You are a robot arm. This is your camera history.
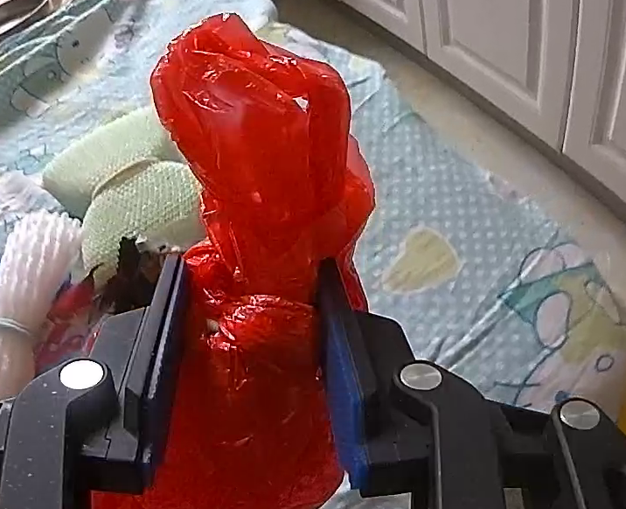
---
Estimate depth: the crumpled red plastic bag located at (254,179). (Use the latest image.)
~10.9 cm
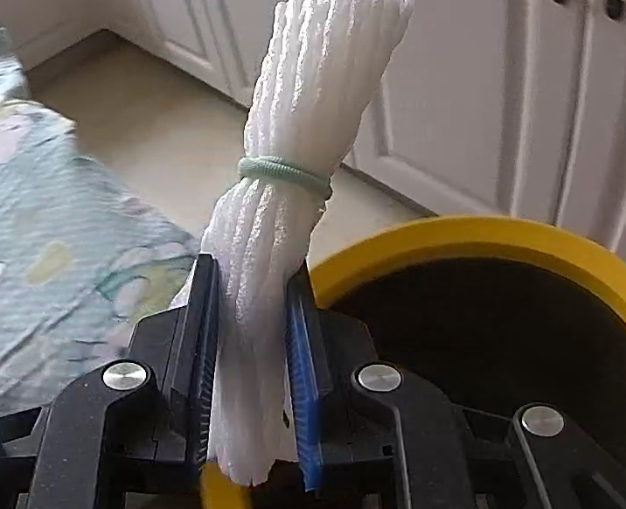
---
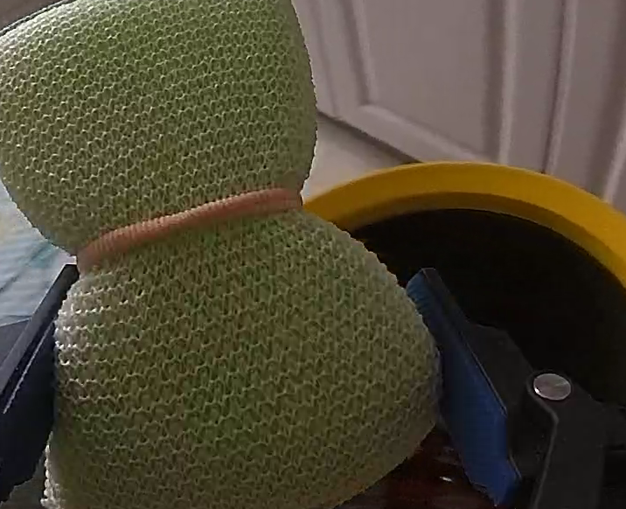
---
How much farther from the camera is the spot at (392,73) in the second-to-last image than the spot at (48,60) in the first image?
33.2 cm
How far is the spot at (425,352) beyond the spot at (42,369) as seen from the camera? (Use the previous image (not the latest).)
~14.4 cm
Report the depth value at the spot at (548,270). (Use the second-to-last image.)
~31.8 cm
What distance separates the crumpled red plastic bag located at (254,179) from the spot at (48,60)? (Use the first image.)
~39.5 cm
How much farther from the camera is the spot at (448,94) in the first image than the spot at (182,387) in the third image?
104.5 cm
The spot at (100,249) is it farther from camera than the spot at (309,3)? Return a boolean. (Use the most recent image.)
False
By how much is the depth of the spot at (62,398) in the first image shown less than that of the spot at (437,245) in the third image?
24.7 cm
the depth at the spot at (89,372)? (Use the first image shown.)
~8.1 cm
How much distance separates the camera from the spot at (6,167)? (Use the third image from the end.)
~34.4 cm
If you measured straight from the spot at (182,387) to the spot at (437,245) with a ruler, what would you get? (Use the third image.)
~25.7 cm
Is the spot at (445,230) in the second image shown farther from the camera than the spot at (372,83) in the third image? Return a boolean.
False
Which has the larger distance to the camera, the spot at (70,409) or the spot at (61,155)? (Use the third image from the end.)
The spot at (61,155)
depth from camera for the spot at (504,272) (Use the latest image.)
~31.6 cm
